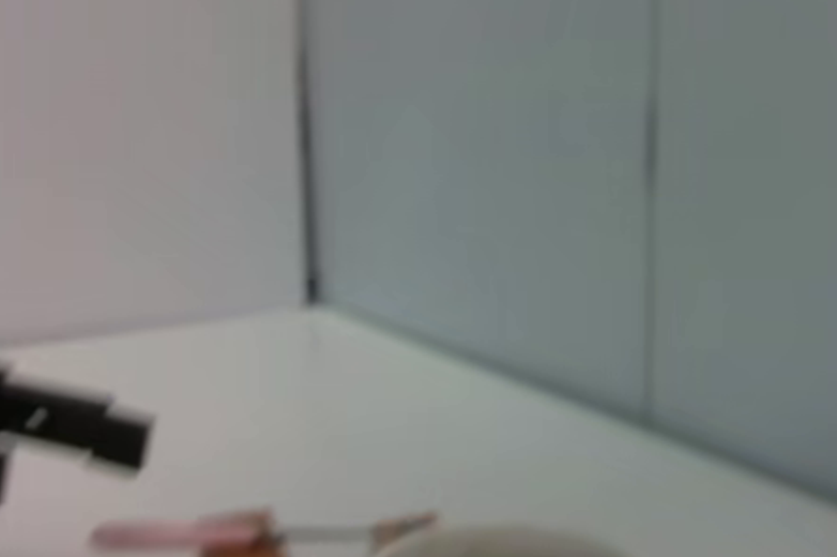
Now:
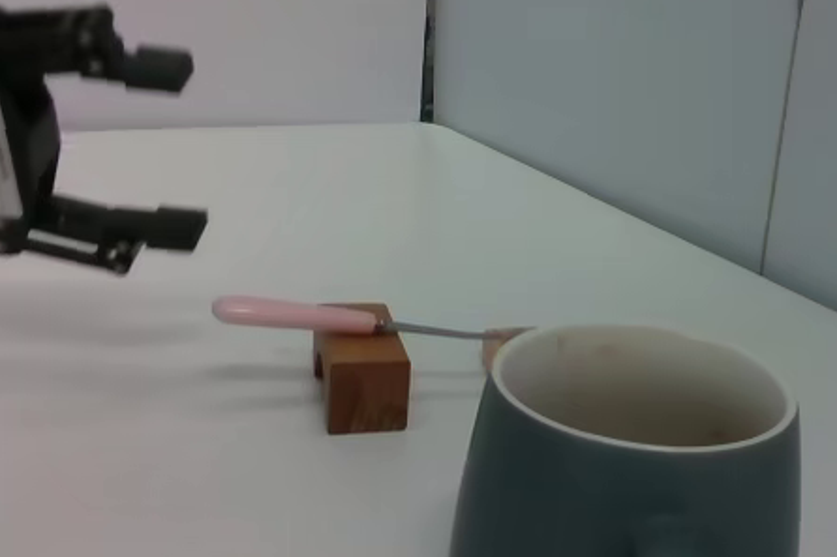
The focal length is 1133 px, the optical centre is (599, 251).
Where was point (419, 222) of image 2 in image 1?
[305, 410]
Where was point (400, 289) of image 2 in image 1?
[287, 486]
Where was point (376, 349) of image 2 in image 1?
out of view
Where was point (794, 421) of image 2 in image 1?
out of view
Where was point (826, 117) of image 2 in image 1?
[686, 272]
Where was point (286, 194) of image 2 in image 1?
[168, 396]
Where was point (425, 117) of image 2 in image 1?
[308, 296]
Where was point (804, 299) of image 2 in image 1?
[686, 446]
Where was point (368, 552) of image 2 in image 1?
out of view
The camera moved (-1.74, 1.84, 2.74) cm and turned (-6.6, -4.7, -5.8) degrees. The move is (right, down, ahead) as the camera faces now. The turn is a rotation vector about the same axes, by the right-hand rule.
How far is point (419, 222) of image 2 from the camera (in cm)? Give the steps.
Match in image 1: (305, 410)
Lens distortion: small
Corrected for the turn = (305, 410) rotated by (6.6, 4.7, 5.8) degrees = (397, 252)
Shift in y = 252 − 222 = 30 px
Pixels from centre = 252 − 251 = 1 px
Depth = (focal length × move down − pixels from centre × move ahead) ÷ shift = (1133 × 1.84 − 1 × 2.74) ÷ 30 = (2084.72 − 2.74) ÷ 30 = 2081.98 ÷ 30 = 69.4 cm
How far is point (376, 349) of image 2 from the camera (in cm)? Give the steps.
Match in image 1: out of view, so can't triangulate
Estimated depth ≈ 42.8 cm
